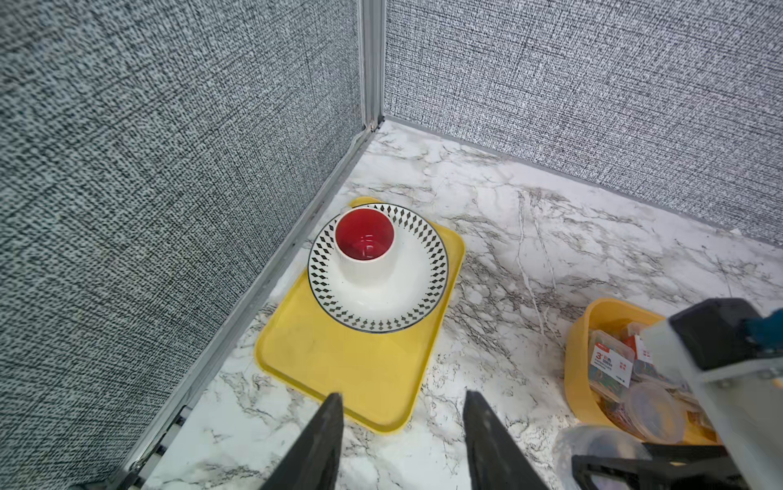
Q1. With a tolerance of 50 millimetres, is the gripper pointed at the red-lined cup at pixel (x=365, y=233)?
A1. no

Q2. How far do I need to slide sideways to line up with the yellow tray at pixel (x=324, y=358)?
A2. 99 millimetres to the left

Q3. tcp to the red-lined cup at pixel (x=365, y=233) along the approach axis, how far
A3. ~308 millimetres

Q4. Work out how far the yellow tray at pixel (x=324, y=358) is from the camera's viewpoint.
A4. ~359 millimetres

